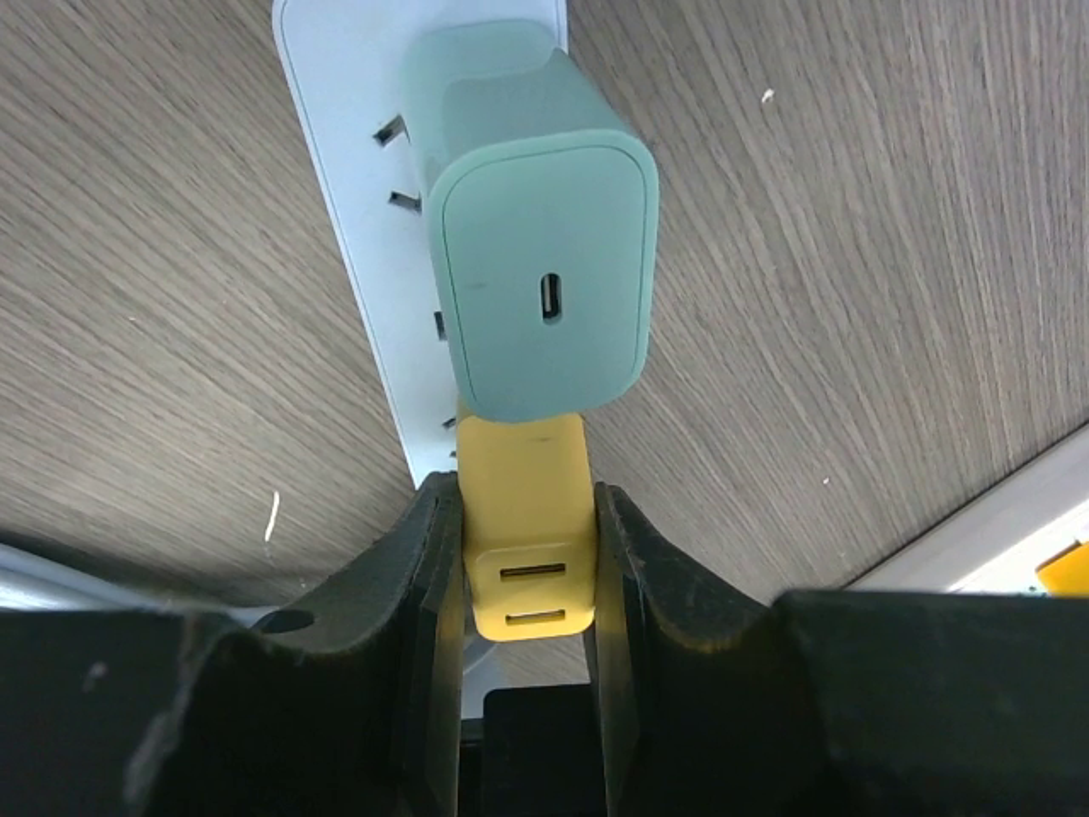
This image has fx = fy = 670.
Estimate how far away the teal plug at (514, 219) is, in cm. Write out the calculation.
Physical size ≈ 2.9 cm
Edges: (430, 236), (657, 191)
Apparent size = sqrt((657 - 430)^2 + (236 - 191)^2) = 231 px
Depth = focal length * physical size / apparent size = 670 * 2.9 / 231 = 8.4 cm
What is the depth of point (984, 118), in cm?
17.3
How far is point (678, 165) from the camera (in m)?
0.164
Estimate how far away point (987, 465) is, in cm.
28.1
